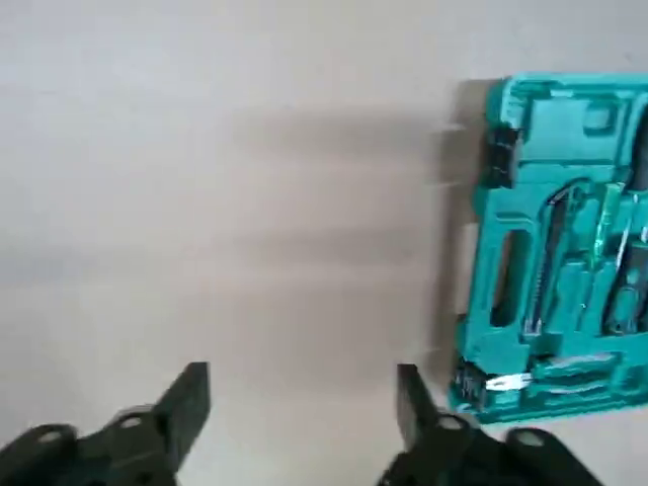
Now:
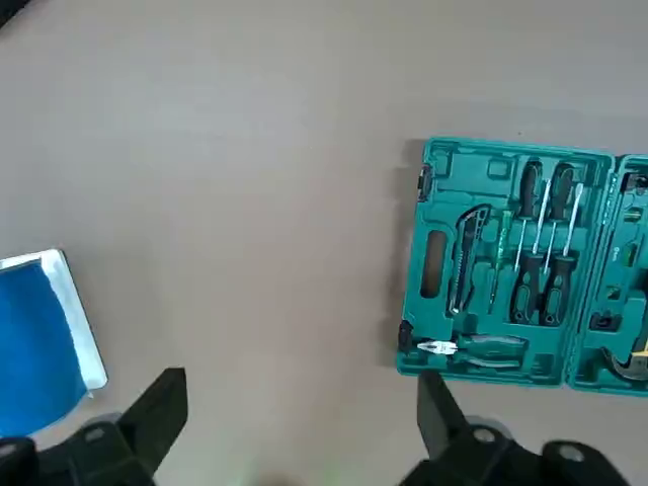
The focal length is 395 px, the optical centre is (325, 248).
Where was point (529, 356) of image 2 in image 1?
[621, 371]
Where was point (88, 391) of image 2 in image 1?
out of view
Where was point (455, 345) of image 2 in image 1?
[529, 376]
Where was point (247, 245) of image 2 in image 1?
[211, 286]
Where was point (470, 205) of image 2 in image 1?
[560, 181]
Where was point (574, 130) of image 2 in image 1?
out of view
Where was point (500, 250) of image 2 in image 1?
[598, 243]
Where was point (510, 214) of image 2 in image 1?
[618, 189]
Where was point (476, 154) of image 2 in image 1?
[574, 98]
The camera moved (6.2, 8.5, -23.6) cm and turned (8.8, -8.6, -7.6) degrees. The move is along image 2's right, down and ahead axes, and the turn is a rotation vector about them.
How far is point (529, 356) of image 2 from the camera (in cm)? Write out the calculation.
Same point in image 1: (621, 371)
Lens distortion: small
Corrected for the turn = (621, 371) rotated by (-8.8, 8.6, 7.6) degrees = (727, 518)
Parallax in x = 727 − 529 = 198 px
Pixels from centre = 727 − 325 = 402 px
Depth = (focal length × move right − pixels from centre × move ahead) ÷ parallax = (395 × 6.2 − 402 × (-23.6)) ÷ 198 = (2449 − (-9487.2)) ÷ 198 = 11936.2 ÷ 198 = 60.3 cm
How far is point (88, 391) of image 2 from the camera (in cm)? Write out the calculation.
Same point in image 1: out of view, so can't triangulate
Estimated depth ≈ 65.6 cm
